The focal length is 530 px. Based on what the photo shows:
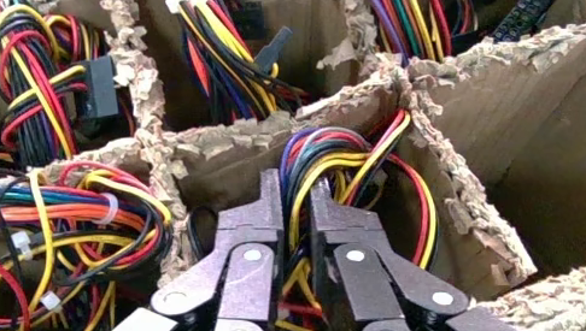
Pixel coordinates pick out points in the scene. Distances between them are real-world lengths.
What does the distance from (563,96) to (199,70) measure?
15.8 centimetres

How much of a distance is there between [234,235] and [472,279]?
0.091 meters

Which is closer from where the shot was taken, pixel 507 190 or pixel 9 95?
pixel 9 95

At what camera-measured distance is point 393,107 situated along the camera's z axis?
19.7 centimetres

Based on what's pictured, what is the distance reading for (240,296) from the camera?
0.319 feet

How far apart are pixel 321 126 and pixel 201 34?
5.3 centimetres

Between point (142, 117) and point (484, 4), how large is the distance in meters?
0.170

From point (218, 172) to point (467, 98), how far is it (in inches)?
3.96

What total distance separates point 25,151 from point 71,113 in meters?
0.022

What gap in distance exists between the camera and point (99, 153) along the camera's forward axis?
17.5 cm

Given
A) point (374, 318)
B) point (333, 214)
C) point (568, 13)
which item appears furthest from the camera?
point (568, 13)

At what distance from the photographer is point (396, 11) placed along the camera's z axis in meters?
0.215

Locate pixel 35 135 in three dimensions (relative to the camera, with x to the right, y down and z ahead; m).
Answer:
(-0.093, -0.011, 0.184)

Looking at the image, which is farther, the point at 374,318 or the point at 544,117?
the point at 544,117

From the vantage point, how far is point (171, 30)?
23.2cm

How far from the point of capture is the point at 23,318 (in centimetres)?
15.4

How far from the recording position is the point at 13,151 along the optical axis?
0.194 m

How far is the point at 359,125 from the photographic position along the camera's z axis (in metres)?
0.197

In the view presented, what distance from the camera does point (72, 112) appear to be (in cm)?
19.4

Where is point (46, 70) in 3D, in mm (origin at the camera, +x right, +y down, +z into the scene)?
(-88, -34, 183)

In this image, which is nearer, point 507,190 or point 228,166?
point 228,166

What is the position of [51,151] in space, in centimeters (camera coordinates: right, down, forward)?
(-8.8, -0.5, 18.6)

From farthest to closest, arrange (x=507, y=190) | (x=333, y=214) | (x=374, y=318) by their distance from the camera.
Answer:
(x=507, y=190), (x=333, y=214), (x=374, y=318)
